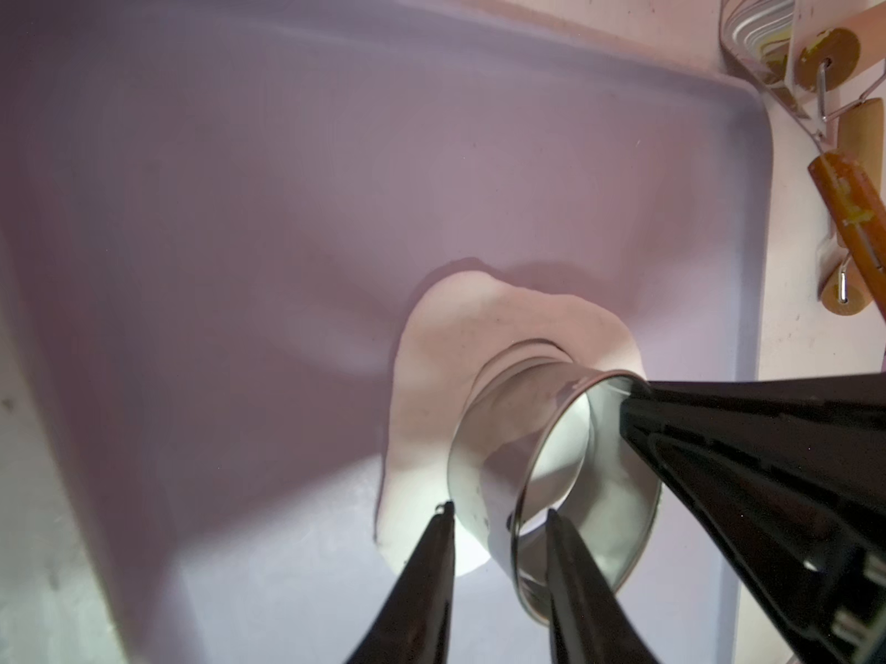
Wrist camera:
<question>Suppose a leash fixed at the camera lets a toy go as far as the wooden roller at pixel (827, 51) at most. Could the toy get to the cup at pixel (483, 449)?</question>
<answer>yes</answer>
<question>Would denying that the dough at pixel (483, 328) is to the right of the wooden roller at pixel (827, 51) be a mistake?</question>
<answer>no</answer>
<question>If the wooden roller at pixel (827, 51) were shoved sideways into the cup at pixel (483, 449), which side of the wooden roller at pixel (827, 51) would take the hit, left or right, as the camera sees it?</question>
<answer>left</answer>
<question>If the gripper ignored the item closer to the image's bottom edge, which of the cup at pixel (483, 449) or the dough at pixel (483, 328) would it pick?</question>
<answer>the dough</answer>
